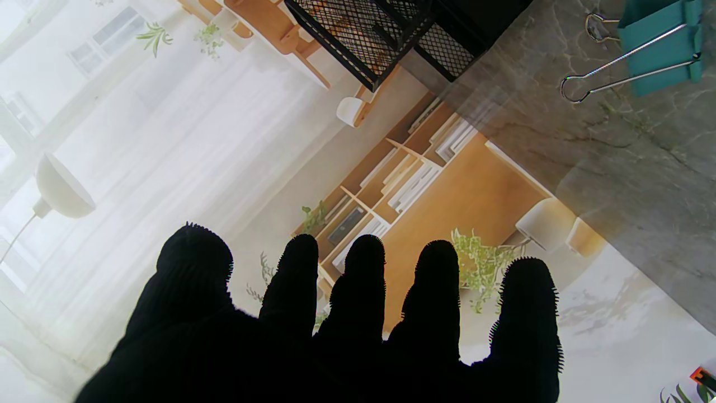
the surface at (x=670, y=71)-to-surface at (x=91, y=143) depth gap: 15.0 inches
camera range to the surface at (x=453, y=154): 20.1 inches
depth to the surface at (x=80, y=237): 20.4 inches
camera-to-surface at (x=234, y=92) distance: 20.6 inches
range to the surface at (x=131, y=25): 22.3 inches
